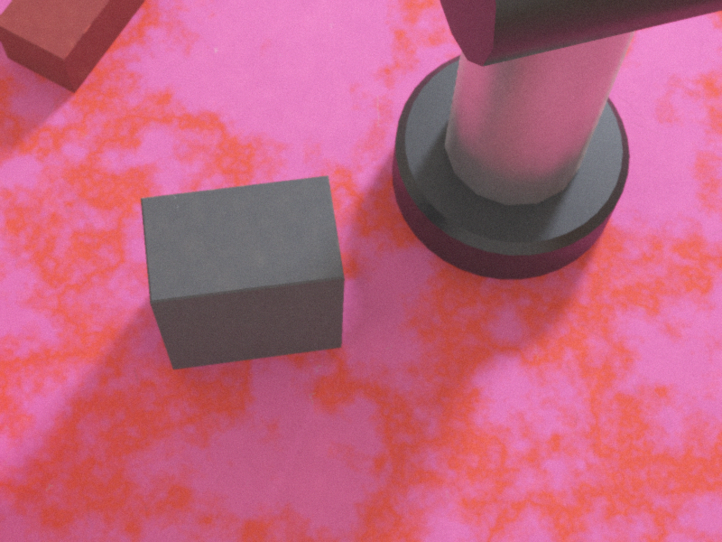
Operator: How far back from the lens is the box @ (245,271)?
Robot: 47.2 cm.
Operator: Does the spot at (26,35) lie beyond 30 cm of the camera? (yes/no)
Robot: Yes.
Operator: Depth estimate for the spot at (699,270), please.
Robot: 56.5 cm.
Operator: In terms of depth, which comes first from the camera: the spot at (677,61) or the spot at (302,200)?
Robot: The spot at (302,200).
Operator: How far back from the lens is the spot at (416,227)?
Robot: 55.5 cm.
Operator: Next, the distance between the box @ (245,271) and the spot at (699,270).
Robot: 21.4 cm.
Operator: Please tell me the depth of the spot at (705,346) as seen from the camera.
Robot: 55.2 cm.
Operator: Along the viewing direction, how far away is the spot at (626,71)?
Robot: 60.3 cm.
